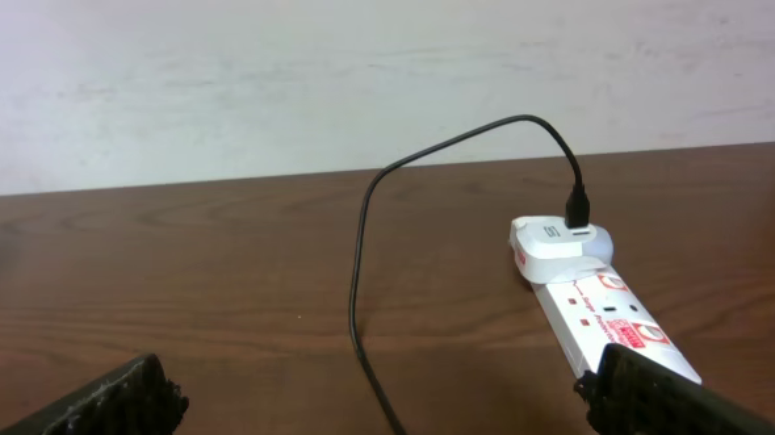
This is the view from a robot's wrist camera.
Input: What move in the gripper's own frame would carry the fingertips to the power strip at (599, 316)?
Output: 0.160 metres to the right, 0.106 metres down and 0.178 metres forward
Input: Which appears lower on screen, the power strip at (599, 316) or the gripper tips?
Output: The gripper tips
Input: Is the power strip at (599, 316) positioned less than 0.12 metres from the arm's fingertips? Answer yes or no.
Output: No
